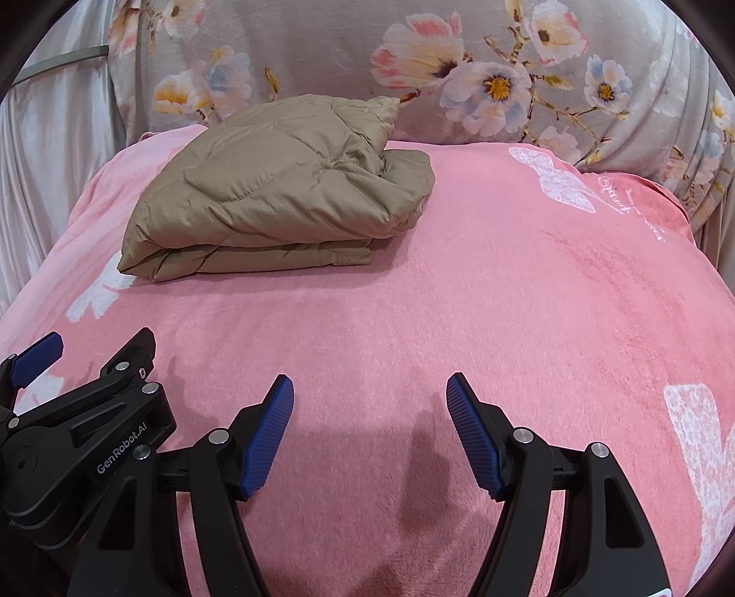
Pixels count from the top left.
What's the camera's distance to the pink blanket seen at (528, 299)? A rough figure will do.

19 cm

How far is the surface at (494, 261) from where the picture was taken? A rough figure will do.

23 cm

Okay, the surface at (205, 457) versus the surface at (296, 126): which one's closer to the camera?

the surface at (205, 457)

Range to the surface at (374, 262)? A rough figure will do.

22 cm

Looking at this photo, would you say the surface at (548, 341) is nearer to the camera than the surface at (266, 293)? (yes/no)

yes

